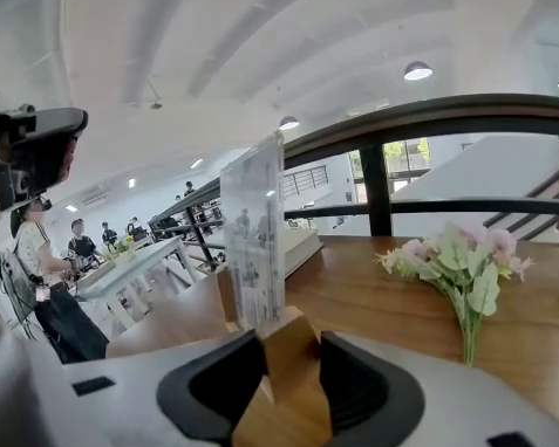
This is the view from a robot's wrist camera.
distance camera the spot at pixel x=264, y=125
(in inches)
The camera is 207.6 inches from the spot at pixel x=264, y=125.
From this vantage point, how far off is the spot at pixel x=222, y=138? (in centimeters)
Roughly 463.0 centimeters.
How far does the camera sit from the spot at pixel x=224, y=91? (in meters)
4.103 meters or so.
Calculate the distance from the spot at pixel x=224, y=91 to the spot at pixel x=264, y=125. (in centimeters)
I'd say 156.9 centimeters.
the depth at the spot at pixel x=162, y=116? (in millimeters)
Roughly 3635 millimeters from the viewpoint.
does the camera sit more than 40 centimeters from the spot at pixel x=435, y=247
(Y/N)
N.
